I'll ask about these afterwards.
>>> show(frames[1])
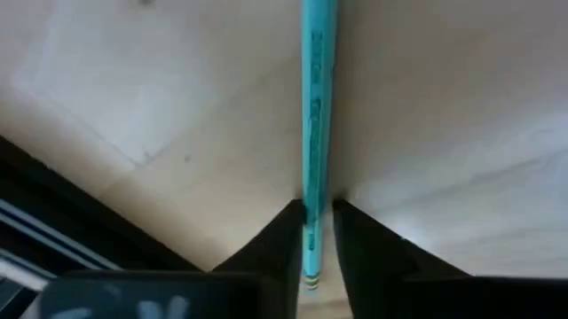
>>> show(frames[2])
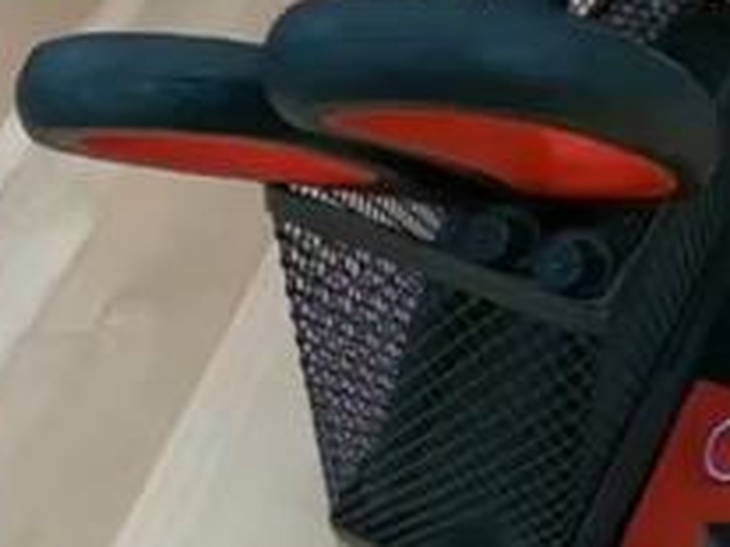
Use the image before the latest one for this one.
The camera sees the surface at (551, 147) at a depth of 6.7 cm.
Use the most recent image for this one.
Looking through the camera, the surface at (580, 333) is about 14.8 cm away.
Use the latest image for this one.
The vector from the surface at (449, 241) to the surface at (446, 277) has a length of 0.6 cm.
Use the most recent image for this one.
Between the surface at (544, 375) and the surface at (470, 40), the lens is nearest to the surface at (470, 40).
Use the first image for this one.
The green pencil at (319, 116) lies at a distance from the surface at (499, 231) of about 7.0 cm.
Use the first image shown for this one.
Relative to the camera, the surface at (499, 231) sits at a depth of 9.0 cm.
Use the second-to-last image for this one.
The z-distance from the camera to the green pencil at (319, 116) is 7.0 cm.
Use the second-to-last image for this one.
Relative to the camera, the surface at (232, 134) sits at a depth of 8.2 cm.
